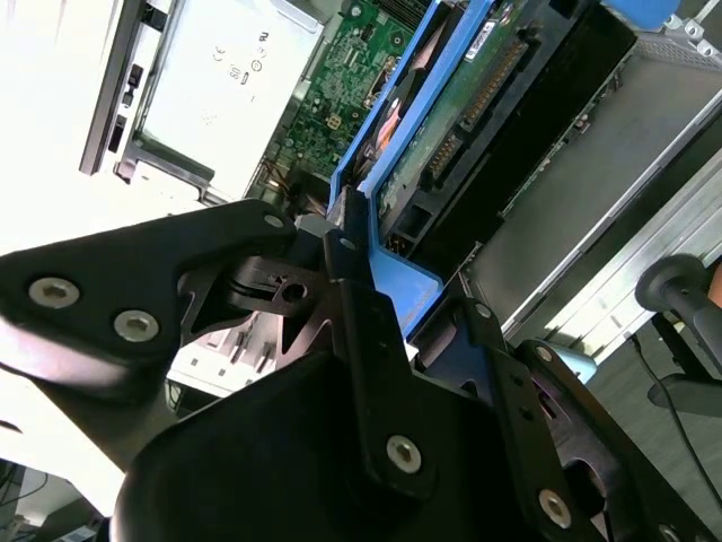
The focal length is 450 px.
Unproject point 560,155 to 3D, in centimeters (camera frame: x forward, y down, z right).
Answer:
(44.4, -11.3, 20.0)

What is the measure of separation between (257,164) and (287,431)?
264 mm

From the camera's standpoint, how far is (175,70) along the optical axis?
0.272m

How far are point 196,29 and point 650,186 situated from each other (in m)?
0.310

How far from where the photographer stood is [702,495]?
2211mm

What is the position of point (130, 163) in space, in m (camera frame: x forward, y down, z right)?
(0.293, -0.069, -0.152)

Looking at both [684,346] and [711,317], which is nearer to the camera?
[711,317]

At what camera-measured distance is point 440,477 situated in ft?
0.235

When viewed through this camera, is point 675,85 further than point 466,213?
Yes

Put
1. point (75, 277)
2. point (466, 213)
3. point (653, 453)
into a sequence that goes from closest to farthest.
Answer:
point (75, 277)
point (466, 213)
point (653, 453)

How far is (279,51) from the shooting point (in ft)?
0.883

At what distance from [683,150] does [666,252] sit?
292mm

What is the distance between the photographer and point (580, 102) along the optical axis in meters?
0.115

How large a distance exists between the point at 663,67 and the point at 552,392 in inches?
14.80

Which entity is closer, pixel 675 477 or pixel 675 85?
pixel 675 85

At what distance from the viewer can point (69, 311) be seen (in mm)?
64

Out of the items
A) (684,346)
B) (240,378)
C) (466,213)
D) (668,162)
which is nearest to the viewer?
(466,213)

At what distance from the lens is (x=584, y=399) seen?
10.9 centimetres

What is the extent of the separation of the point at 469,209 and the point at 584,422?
6.3 centimetres

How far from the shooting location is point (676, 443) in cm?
199.9

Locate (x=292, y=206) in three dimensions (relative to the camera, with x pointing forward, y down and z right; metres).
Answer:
(0.374, -0.052, -0.056)

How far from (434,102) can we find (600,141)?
31.7 cm

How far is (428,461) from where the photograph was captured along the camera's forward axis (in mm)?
67
